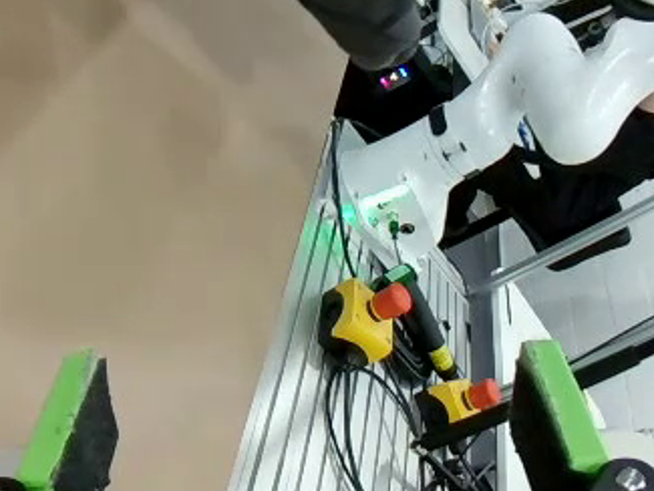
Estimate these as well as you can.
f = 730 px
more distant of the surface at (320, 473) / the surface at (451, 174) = the surface at (451, 174)
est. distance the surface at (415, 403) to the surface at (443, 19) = 1485 mm
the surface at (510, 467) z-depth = 1029 mm
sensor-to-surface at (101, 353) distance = 388 mm
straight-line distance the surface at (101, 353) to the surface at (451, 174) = 739 mm
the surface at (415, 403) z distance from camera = 972 mm
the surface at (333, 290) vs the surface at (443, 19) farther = the surface at (443, 19)
